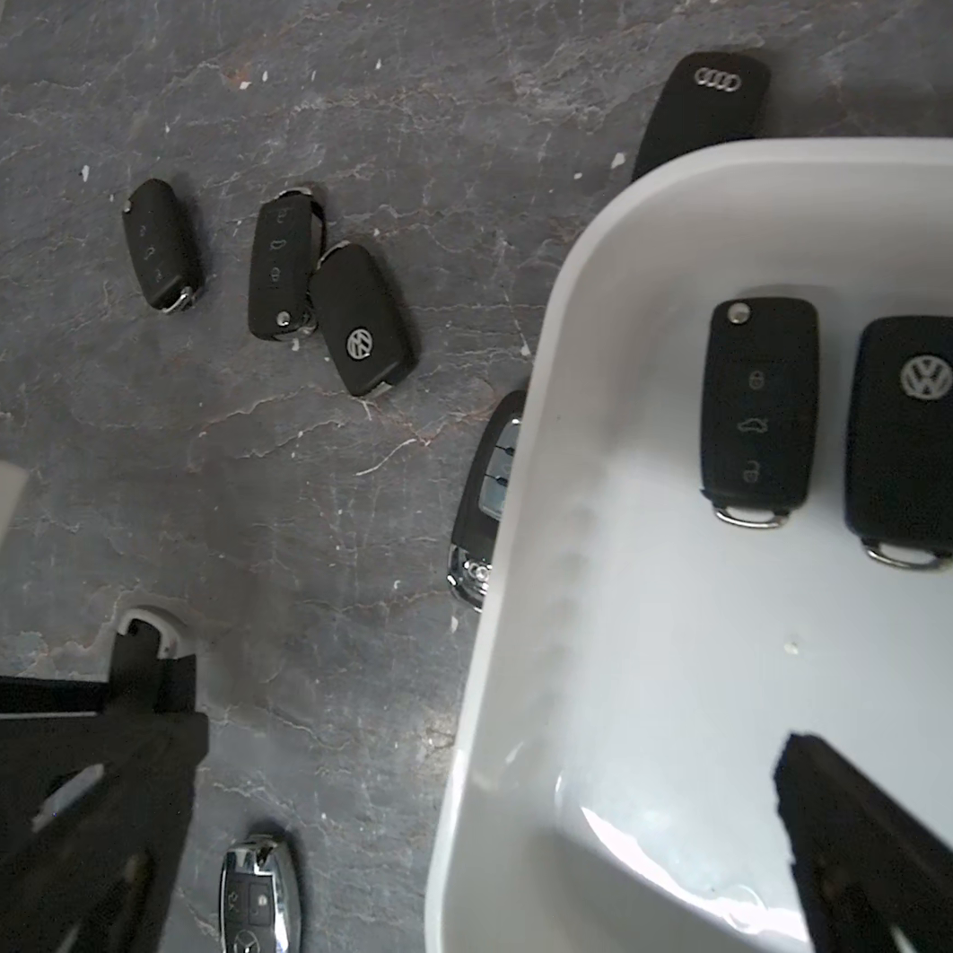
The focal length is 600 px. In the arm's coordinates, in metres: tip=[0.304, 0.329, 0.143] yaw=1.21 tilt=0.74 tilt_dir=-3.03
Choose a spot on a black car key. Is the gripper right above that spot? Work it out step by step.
Black car key: pixel (761, 353)
Going straight down, the gripper lands at: (637, 635)
Error right in the image ≈ 0.045 m
Error up in the image ≈ 0.087 m
Image right, in the arm's axes = (cos(yaw), sin(yaw)) = (cos(1.21), sin(1.21)) = (0.353, 0.936)
Image up, in the arm's axes = (-sin(yaw), cos(yaw)) = (-0.936, 0.353)
Move = error right × image right + error up × image up = 0.045 × (0.353, 0.936) + 0.087 × (-0.936, 0.353) = (-0.066, 0.073) m
Goal = tip + move = (0.304, 0.329) + (-0.066, 0.073) = (0.238, 0.402) m
Distance to move = √((-0.066)² + 0.073²) = 0.098 m
Lined up (within 0.02 m)? 0.098 ≥ 0.02, so no
